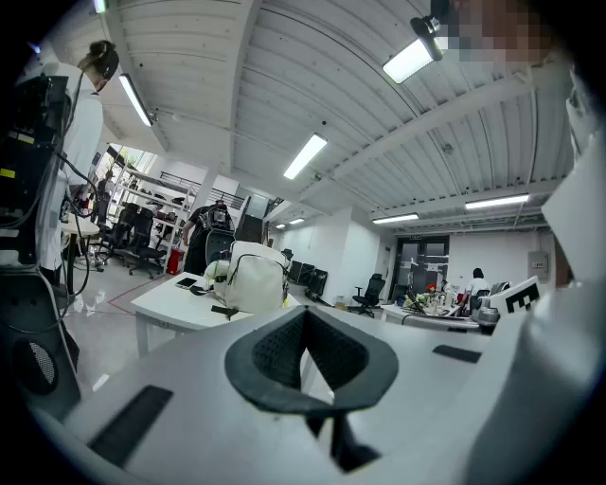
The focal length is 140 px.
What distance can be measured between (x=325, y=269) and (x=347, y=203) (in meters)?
1.980

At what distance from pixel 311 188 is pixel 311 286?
8.800 feet

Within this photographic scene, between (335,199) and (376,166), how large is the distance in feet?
5.480

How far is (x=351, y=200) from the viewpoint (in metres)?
3.603

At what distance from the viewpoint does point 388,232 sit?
459.7 cm

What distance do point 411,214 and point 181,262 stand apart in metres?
5.130

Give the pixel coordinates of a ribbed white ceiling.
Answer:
(238, 86)

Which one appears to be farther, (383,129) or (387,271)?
(387,271)

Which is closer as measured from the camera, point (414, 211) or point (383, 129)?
point (383, 129)

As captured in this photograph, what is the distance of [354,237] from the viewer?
149.32 inches

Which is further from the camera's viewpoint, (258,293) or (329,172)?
(329,172)

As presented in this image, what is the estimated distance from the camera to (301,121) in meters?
1.696

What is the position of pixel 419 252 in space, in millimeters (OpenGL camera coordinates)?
(3900, -469, -4056)

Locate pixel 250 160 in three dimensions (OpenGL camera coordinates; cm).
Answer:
(-123.5, 179.0, -292.4)

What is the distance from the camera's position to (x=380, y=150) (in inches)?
66.07

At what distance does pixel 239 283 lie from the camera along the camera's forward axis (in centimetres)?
58.0

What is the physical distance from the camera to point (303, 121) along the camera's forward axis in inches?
66.51

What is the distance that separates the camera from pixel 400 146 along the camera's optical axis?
1616 mm
